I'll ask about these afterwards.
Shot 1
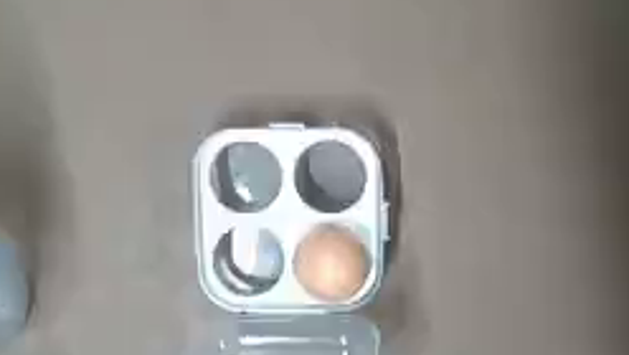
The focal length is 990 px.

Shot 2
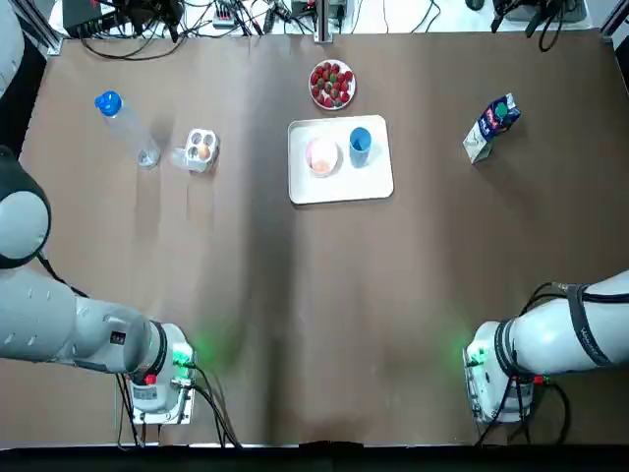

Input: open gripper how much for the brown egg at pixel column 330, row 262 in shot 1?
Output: Looks like 4.0 centimetres.
